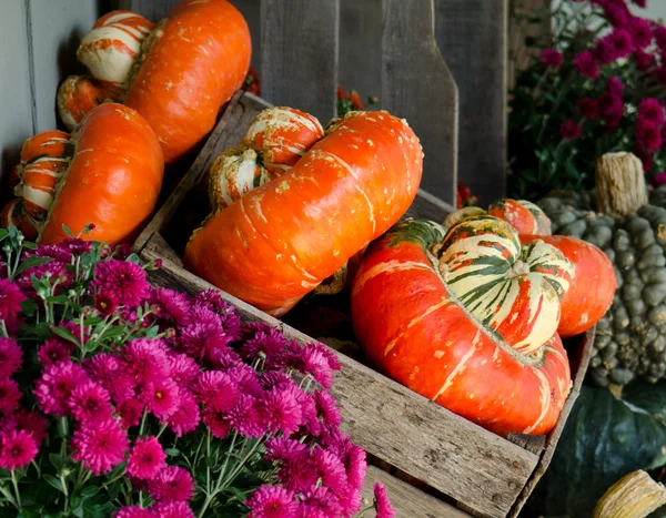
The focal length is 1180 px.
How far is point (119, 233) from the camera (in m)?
1.20
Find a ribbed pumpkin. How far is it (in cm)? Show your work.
Location: (311, 214)
Opposite edges: (213, 283), (415, 136)
Span in the image = sqrt((415 - 213)^2 + (283 - 136)^2) = 250 px
Real span ≈ 24.1 cm
Depth = focal length * real span / span in the image = 1180 * 24.1 / 250 = 113.8 cm
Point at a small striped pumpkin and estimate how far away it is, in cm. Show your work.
Location: (451, 339)
Opposite edges: (362, 262), (551, 428)
Span in the image = sqrt((551 - 362)^2 + (428 - 262)^2) = 252 px
Real span ≈ 24.6 cm
Depth = focal length * real span / span in the image = 1180 * 24.6 / 252 = 115.2 cm
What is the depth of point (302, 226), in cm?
112.0
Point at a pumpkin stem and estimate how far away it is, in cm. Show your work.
Location: (619, 184)
Opposite edges: (617, 153), (621, 214)
Span in the image = sqrt((621 - 617)^2 + (214 - 153)^2) = 61 px
Real span ≈ 8.8 cm
Depth = focal length * real span / span in the image = 1180 * 8.8 / 61 = 170.2 cm
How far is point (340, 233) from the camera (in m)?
1.14
